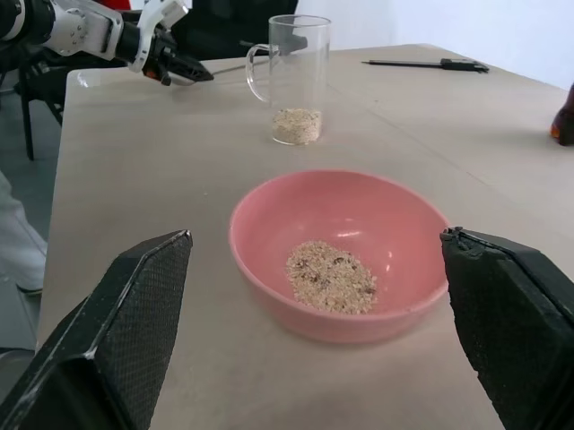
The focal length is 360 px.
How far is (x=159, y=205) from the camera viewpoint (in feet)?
1.031

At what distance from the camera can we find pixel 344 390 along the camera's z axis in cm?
18.5

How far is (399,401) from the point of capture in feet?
0.585

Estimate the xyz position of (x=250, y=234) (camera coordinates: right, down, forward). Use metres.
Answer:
(-0.021, 0.014, 0.237)

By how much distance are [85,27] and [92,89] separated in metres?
0.120

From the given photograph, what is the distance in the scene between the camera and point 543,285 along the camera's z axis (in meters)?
0.063

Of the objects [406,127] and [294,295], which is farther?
[406,127]

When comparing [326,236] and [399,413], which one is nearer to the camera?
[399,413]

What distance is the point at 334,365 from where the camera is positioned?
0.196 meters

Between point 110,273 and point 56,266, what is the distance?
0.228 meters

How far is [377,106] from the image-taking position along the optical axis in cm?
51.5

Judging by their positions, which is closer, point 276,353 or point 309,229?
point 276,353

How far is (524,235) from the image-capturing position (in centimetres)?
28.3

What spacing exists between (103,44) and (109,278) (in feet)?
1.550

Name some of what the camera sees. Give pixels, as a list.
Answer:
- glass mug (298, 79)

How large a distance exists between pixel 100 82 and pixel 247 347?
50.8 cm

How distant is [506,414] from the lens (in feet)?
0.229

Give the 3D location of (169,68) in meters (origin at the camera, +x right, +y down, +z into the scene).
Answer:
(-0.159, -0.204, 0.496)
